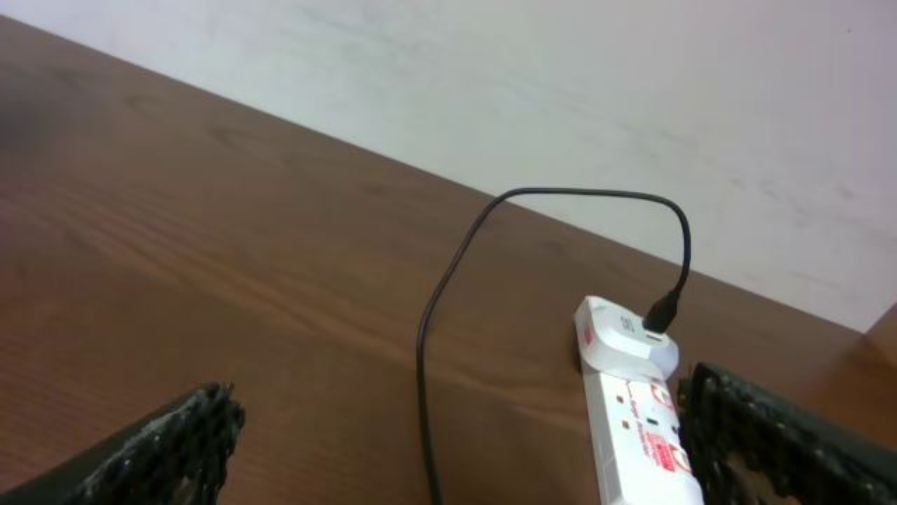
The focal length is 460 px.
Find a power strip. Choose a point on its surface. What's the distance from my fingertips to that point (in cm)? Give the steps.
Where the fingertips would meet: at (443, 417), depth ≈ 9.5 cm
Power strip: at (627, 355), depth ≈ 33.0 cm
Ahead = object depth − fingertip depth = 33.0 − 9.5 = 23.5 cm
Right of the fingertips ≈ 13.3 cm
Down from the fingertips ≈ 4.2 cm
Total distance = √(ahead² + right² + down²) = √(23.5² + 13.3² + 4.2²) = 27.3 cm
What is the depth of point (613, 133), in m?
0.560
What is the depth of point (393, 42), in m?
0.552
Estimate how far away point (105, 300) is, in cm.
28.6
